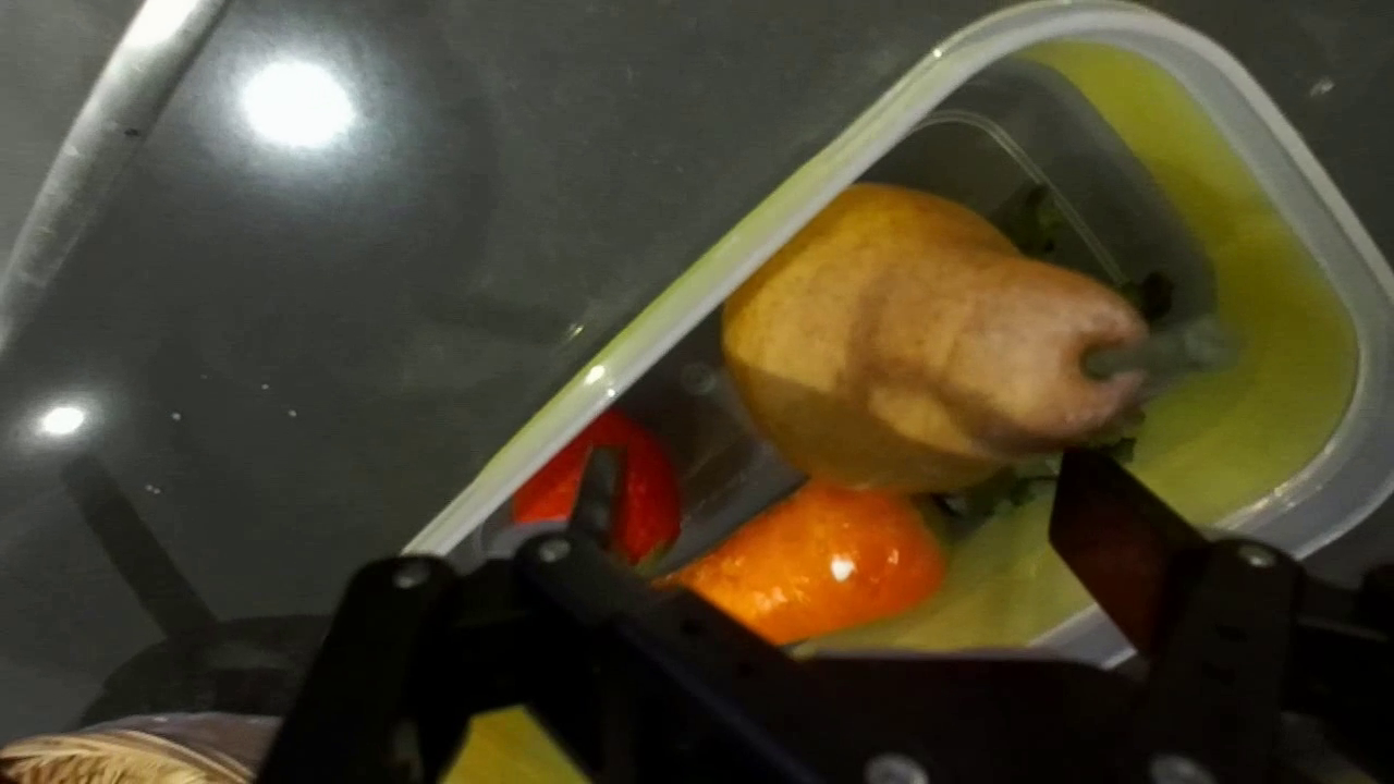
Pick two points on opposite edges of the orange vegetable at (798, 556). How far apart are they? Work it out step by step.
Real size: about 3.3 cm
Opposite edges: (768, 510), (844, 627)
Size in the image = sqrt((844 - 768)^2 + (627 - 510)^2) = 140 px
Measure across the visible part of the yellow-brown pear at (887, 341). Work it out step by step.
Real size: about 6.7 cm
Opposite edges: (760, 270), (1070, 443)
Size in the image = sqrt((1070 - 760)^2 + (443 - 270)^2) = 355 px
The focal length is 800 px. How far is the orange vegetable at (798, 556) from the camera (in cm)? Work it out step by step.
Depth = focal length * real size / size in the image = 800 * 3.3 / 140 = 18.9 cm
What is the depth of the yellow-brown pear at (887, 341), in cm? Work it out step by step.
Depth = focal length * real size / size in the image = 800 * 6.7 / 355 = 15.1 cm
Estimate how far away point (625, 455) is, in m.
0.149
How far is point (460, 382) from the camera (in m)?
0.226
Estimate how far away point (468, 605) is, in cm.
11.0
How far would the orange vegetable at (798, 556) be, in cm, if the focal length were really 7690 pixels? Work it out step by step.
Depth = focal length * real size / size in the image = 7690 * 3.3 / 140 = 181.3 cm
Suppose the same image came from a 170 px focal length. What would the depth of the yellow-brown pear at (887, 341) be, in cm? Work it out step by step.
Depth = focal length * real size / size in the image = 170 * 6.7 / 355 = 3.2 cm
